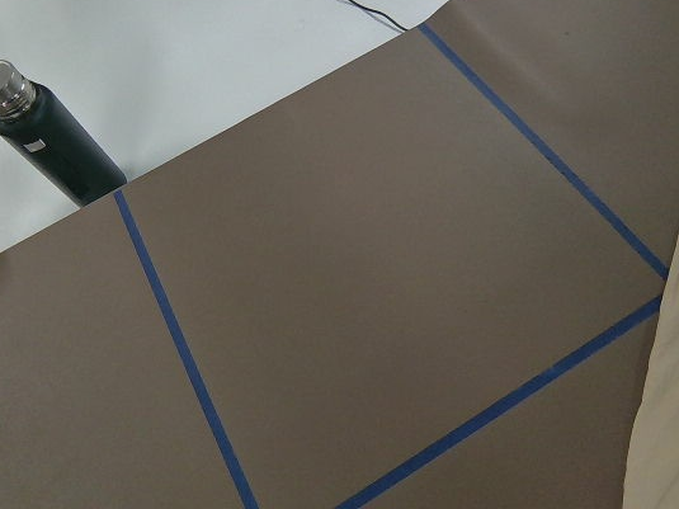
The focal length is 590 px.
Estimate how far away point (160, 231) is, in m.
0.62
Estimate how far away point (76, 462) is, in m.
0.52
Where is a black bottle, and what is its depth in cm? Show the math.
Location: (51, 142)
Endpoints: (20, 153), (69, 110)
Span in pixels = sqrt((69 - 20)**2 + (153 - 110)**2) = 65 px
Physical span ~ 6.9 cm
Distance from the camera = focal length * physical span / span in pixels = 590 * 6.9 / 65 = 62.6 cm
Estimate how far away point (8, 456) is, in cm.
53.0
